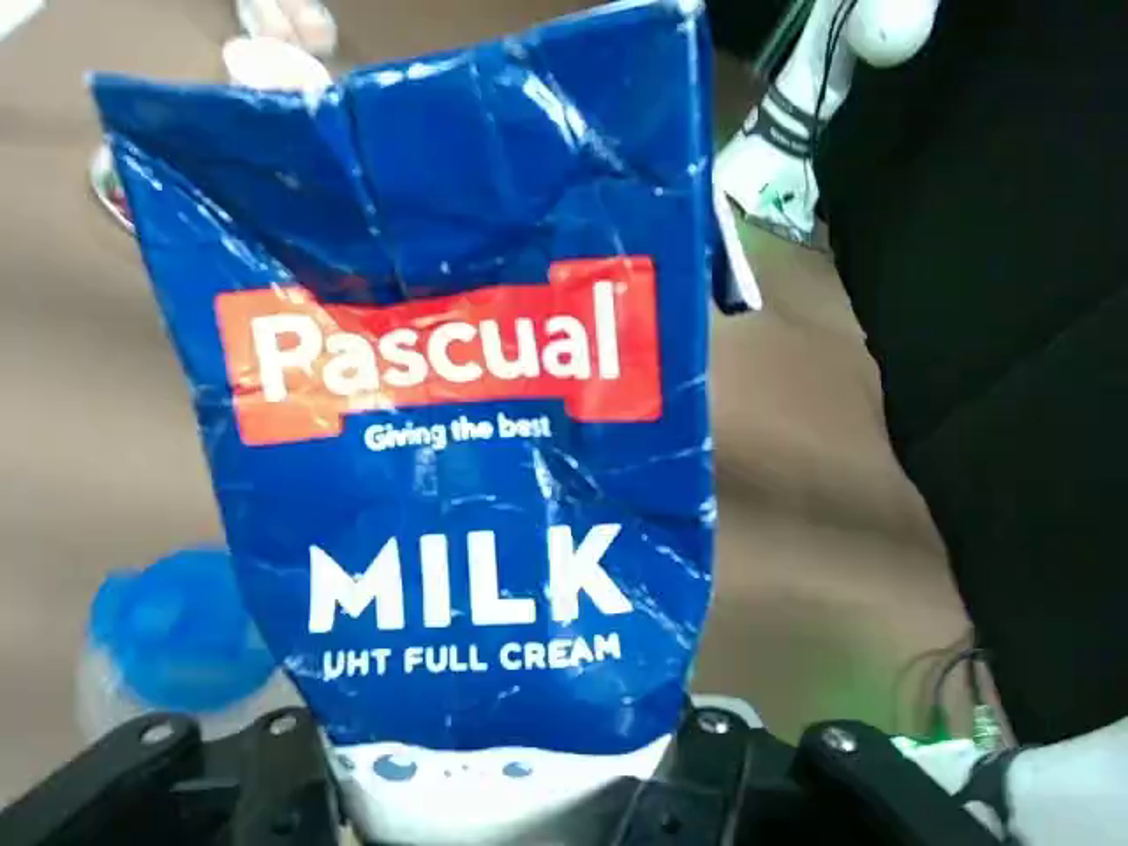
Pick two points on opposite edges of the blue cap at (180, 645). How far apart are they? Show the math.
Physical size ≈ 5.7 cm
Endpoints: (147, 567), (209, 711)
Size in the image = √((209 - 147)² + (711 - 567)²) = 157 px
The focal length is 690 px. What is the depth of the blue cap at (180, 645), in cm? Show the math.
Depth = focal length · physical size / size in the image = 690 · 5.7 / 157 = 25.1 cm
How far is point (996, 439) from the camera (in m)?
0.858
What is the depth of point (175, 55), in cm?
80.8
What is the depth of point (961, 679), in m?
0.750
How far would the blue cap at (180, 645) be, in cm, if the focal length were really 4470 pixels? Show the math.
Depth = focal length · physical size / size in the image = 4470 · 5.7 / 157 = 162.3 cm
